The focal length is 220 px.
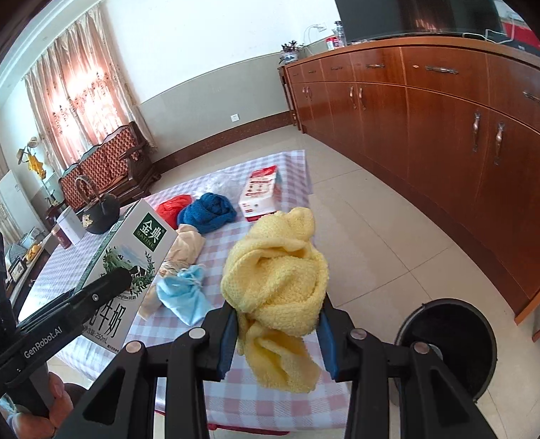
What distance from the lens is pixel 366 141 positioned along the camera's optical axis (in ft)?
3.62

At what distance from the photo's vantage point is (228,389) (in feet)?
0.47

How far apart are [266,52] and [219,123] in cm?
108.3

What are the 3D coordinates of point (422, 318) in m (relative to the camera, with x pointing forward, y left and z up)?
(0.337, -0.317, -0.199)

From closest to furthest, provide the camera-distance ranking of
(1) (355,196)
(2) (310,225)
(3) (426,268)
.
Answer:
(2) (310,225) < (3) (426,268) < (1) (355,196)

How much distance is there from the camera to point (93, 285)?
111 millimetres

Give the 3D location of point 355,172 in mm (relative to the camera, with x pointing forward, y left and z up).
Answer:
(1279, -536, 302)

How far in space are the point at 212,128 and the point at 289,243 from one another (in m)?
2.75

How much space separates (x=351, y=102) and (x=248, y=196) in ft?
3.64

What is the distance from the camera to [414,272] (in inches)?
25.17

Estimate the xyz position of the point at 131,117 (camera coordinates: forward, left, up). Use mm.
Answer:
(2098, 1709, 1302)

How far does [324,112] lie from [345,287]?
1.32 meters

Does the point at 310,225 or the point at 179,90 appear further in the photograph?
the point at 179,90

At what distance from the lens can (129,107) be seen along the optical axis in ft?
6.61

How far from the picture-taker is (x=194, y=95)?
2.21 metres

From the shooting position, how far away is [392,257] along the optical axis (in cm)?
72.4

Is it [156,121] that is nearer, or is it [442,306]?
[442,306]

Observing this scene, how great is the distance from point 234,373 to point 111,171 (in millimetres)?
2959

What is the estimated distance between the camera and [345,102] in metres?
1.14

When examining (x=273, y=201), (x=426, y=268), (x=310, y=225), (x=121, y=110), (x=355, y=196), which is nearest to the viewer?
(x=310, y=225)

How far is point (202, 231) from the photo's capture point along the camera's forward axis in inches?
13.19

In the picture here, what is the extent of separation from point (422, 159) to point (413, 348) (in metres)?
0.93

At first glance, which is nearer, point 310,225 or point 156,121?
point 310,225
